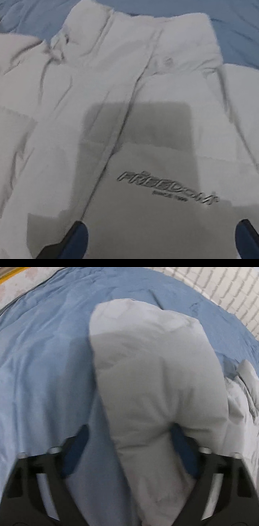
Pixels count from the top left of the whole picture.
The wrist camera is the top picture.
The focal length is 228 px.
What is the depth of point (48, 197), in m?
0.150
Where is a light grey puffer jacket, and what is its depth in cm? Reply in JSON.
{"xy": [94, 125], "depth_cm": 19.1}
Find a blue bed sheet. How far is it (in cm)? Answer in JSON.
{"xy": [251, 7], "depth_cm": 46.6}
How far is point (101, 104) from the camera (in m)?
0.203
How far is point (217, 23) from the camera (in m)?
0.376
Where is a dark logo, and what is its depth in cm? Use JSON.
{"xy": [167, 185], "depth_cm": 16.9}
